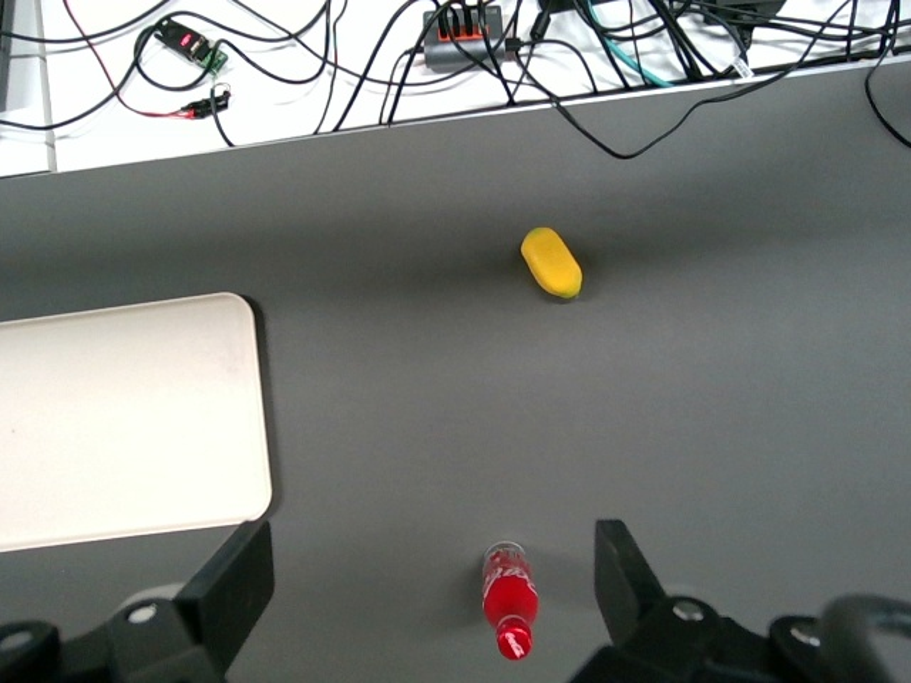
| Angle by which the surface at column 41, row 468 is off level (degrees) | 1 degree |
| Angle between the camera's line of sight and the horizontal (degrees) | 85 degrees |
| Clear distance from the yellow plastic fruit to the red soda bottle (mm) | 276 millimeters |
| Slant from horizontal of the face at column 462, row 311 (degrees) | 0 degrees |
